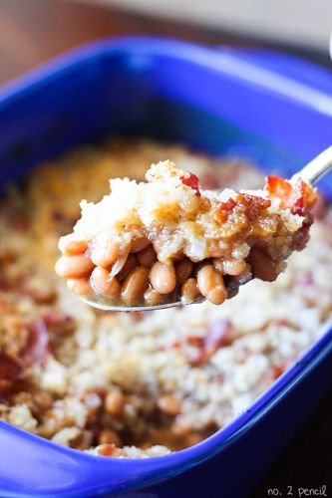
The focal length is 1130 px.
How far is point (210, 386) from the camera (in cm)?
37.6
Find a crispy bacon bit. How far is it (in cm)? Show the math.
Position in the image: (292, 194)
Opposite edges: (265, 182), (314, 203)
Apparent size = sqrt((314 - 265)^2 + (203 - 182)^2) = 53 px
Physical size: about 1.6 cm
Depth = focal length * physical size / apparent size = 1130 * 1.6 / 53 = 34.1 cm
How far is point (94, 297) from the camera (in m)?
0.33
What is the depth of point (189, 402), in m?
0.37
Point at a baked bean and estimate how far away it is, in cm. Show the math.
Position in the image: (211, 284)
Opposite edges: (203, 266), (220, 303)
Apparent size = sqrt((220 - 203)^2 + (303 - 266)^2) = 41 px
Physical size: about 1.1 cm
Depth = focal length * physical size / apparent size = 1130 * 1.1 / 41 = 30.3 cm
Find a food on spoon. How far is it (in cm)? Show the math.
Position in the image: (181, 238)
Opposite edges: (58, 260), (311, 218)
Apparent size = sqrt((311 - 58)^2 + (260 - 218)^2) = 256 px
Physical size: about 7.2 cm
Depth = focal length * physical size / apparent size = 1130 * 7.2 / 256 = 31.8 cm
